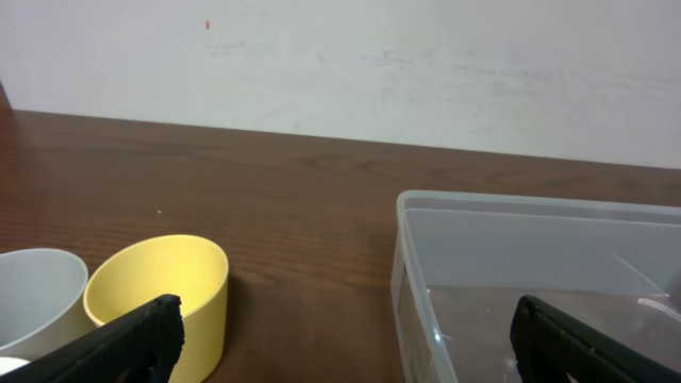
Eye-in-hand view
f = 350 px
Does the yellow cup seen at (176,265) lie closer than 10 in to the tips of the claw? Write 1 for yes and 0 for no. 1
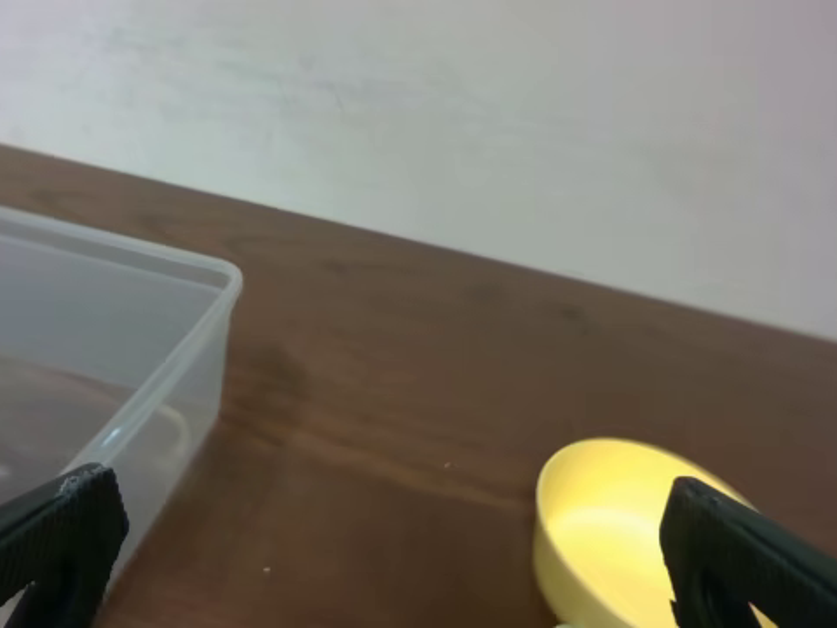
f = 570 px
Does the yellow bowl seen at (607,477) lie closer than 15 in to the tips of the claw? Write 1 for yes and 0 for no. 1
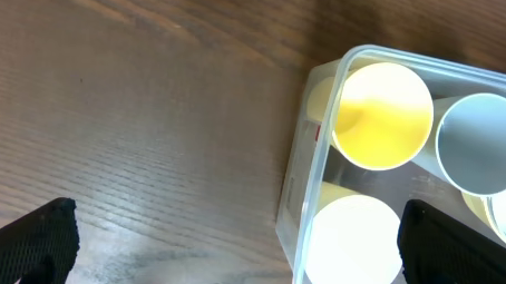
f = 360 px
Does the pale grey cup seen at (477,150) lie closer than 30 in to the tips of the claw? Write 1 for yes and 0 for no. 1
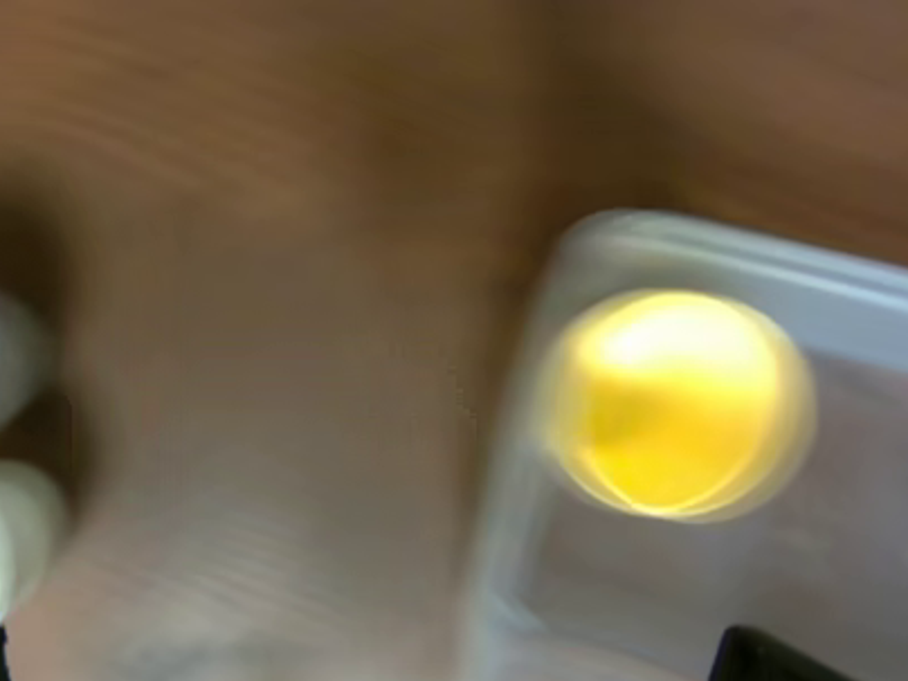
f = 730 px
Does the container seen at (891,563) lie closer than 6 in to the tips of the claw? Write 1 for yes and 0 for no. 0
